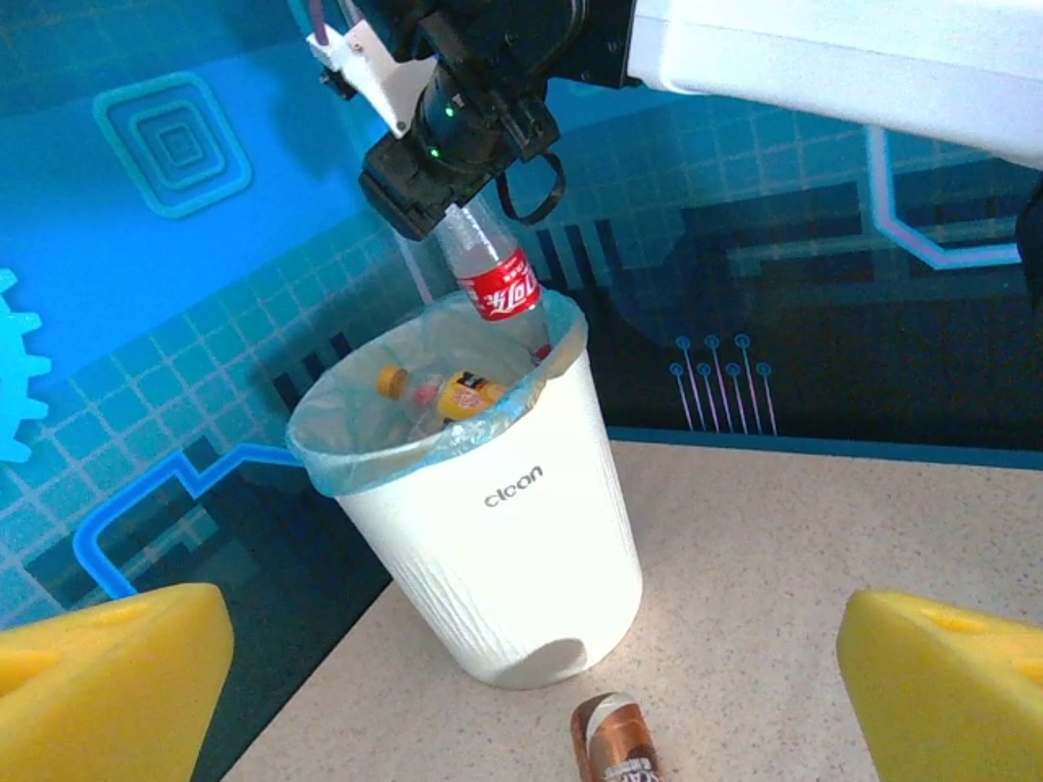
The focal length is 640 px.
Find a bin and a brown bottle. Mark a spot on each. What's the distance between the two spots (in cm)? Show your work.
Bin: at (507, 540), depth ≈ 48.5 cm
Brown bottle: at (618, 742), depth ≈ 45.4 cm
Gap in the image plane ≈ 16.1 cm
Depth gap = 48.5 − 45.4 = 3.1 cm
Total distance = √(gap in the image plane² + depth gap²) = √(16.1² + 3.1²) = 16.4 cm
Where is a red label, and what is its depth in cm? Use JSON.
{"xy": [502, 292], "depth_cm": 49.8}
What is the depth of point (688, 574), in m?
0.638
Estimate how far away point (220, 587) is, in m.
0.629
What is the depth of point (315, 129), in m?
0.705
